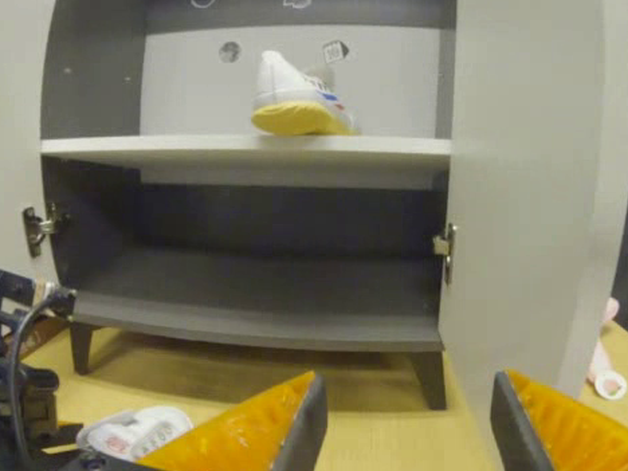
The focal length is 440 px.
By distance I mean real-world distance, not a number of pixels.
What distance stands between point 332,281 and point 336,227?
0.144m

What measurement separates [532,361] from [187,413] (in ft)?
1.332

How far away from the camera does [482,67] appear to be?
259mm

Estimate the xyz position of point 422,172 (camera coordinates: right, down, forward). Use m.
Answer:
(0.160, -0.107, 0.621)

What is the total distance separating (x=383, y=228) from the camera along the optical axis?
656 millimetres

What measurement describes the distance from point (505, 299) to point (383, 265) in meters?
0.380

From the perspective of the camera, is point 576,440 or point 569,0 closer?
point 576,440

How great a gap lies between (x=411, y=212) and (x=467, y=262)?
1.153 ft

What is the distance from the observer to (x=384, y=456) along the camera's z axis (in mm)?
369

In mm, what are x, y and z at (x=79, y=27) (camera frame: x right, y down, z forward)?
(-336, -300, 450)

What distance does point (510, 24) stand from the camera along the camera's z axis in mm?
198

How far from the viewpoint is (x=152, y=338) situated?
0.614 m

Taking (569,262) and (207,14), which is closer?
(569,262)

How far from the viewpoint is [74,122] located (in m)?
0.496

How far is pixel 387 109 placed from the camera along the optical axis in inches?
24.43

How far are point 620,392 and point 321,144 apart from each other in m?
0.479

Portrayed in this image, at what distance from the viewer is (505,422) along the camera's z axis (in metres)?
0.112

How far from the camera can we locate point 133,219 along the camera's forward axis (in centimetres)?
67.5

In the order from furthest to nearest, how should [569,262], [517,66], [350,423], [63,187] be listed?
1. [63,187]
2. [350,423]
3. [517,66]
4. [569,262]

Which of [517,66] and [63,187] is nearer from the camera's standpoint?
[517,66]

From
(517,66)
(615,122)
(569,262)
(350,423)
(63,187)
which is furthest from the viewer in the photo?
(63,187)

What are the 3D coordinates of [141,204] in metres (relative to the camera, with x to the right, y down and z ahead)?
(-0.300, -0.055, 0.698)

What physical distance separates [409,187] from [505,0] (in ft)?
1.430
